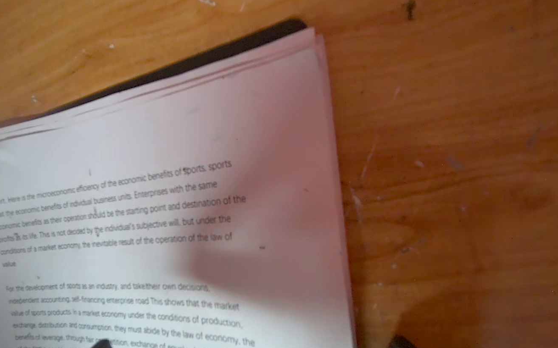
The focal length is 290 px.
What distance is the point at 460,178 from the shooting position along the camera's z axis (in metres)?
0.093

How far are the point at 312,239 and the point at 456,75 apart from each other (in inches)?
2.58

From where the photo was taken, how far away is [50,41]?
0.137 meters

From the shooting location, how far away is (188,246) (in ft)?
0.386

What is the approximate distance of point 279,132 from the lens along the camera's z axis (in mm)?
106

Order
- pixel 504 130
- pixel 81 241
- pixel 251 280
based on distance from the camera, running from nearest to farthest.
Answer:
1. pixel 504 130
2. pixel 251 280
3. pixel 81 241

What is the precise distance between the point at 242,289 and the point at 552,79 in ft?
0.375

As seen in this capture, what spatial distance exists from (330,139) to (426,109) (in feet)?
0.098

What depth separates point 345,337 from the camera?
0.102 m

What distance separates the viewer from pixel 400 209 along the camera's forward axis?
97mm

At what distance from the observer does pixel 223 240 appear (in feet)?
0.372

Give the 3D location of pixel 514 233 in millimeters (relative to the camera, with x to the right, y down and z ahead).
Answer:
(68, 17, 90)

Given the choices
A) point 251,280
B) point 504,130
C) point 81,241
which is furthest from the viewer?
point 81,241

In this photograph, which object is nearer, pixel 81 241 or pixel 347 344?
pixel 347 344

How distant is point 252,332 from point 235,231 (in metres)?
0.039

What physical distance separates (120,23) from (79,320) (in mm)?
139

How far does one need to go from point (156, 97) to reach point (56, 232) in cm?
8.8

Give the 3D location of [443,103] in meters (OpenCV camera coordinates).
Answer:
(0.049, -0.020, 0.094)

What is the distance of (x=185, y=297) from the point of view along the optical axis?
11.9cm

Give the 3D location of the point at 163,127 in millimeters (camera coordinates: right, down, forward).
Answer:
(-49, -18, 118)

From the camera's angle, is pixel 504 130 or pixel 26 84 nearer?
pixel 504 130

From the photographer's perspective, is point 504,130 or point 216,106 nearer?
point 504,130

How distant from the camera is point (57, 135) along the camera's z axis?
0.134 m
